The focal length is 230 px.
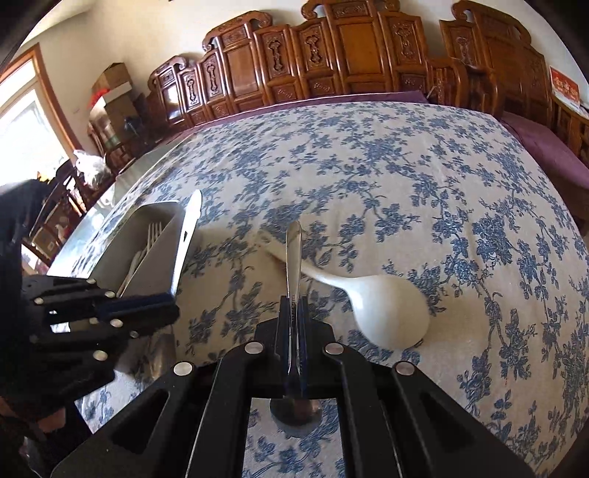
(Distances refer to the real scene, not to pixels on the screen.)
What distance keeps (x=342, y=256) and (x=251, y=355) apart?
0.461ft

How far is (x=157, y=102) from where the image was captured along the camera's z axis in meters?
1.369

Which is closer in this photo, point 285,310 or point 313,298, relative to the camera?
point 285,310

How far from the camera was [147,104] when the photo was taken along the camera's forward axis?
140.6cm

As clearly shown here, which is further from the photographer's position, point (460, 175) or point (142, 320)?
point (460, 175)

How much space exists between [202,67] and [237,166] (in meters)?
1.397

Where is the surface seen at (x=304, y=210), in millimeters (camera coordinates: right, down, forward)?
(13, -43, 252)

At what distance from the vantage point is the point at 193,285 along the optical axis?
0.223 metres

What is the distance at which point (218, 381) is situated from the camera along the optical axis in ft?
0.197

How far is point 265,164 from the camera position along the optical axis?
353 mm

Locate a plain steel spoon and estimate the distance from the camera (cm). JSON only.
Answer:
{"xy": [293, 257], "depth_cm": 14.9}

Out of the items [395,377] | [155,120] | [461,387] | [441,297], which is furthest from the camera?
[155,120]

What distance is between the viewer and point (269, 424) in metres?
0.122

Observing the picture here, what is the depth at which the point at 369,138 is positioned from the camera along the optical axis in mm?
332

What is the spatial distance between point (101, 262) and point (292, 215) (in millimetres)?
267

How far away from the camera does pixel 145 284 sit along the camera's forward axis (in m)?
0.190

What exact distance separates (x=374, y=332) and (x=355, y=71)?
122.4cm

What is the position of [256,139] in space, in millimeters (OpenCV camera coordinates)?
(-80, -239, 451)
